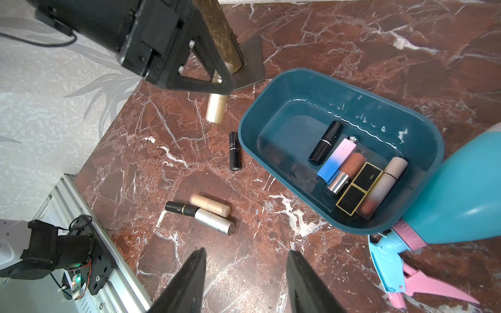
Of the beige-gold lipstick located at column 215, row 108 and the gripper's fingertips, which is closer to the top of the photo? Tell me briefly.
The beige-gold lipstick located at column 215, row 108 is closer to the top edge than the gripper's fingertips.
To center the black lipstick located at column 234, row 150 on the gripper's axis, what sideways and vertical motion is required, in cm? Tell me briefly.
Move 2.3 cm left and 5.8 cm down.
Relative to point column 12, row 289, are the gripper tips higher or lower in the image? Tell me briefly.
In the image, the gripper tips appear higher than point column 12, row 289.
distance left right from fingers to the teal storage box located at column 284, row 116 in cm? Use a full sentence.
Laterally, the teal storage box located at column 284, row 116 lies away from the gripper tips by 7.7 cm right.
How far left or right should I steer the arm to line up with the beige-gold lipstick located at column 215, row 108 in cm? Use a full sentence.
To line the gripper up with the beige-gold lipstick located at column 215, row 108, it needs to move 3.6 cm left.
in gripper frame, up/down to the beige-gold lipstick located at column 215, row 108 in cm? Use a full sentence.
The up/down offset of the beige-gold lipstick located at column 215, row 108 from the tool axis, in the gripper frame, is 4.3 cm up.
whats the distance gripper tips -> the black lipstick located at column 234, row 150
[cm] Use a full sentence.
Measured at the fingertips, my distance to the black lipstick located at column 234, row 150 is 26.5 cm.
